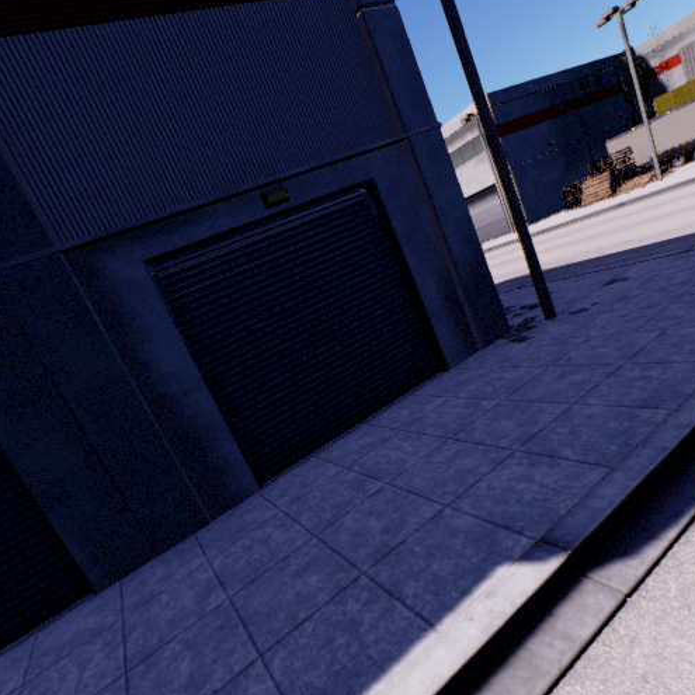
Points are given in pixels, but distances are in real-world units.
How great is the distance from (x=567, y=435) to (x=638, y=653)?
2.81m

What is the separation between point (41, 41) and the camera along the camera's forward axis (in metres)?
6.97

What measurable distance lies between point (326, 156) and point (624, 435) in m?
7.16

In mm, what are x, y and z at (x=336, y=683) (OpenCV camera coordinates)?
(-93, 2694, 3374)

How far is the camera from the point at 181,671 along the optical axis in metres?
4.17

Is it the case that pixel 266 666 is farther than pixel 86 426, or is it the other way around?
pixel 86 426

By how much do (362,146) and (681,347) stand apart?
6742mm

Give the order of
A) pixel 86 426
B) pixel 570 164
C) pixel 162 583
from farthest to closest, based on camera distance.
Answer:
1. pixel 570 164
2. pixel 86 426
3. pixel 162 583

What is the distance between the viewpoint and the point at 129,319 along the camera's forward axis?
7223 millimetres

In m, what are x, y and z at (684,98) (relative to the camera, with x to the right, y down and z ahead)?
(26.16, -19.10, 37.77)

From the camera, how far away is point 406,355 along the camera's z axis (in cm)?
1020

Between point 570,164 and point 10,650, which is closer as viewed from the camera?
point 10,650

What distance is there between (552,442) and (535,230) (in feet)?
101

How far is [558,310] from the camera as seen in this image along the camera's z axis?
11036 millimetres

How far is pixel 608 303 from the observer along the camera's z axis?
9.93 meters

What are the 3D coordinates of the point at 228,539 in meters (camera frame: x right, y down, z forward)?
(-1.82, 2.93, 6.52)

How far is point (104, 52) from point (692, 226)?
16.5m

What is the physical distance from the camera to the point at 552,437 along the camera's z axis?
5646 millimetres

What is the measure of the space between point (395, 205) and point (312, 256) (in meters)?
2.17

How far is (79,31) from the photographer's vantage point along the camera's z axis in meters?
7.23

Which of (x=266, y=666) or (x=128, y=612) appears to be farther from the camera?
(x=128, y=612)

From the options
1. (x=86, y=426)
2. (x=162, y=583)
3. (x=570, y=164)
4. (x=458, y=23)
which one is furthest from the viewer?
(x=570, y=164)

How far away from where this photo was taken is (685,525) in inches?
151
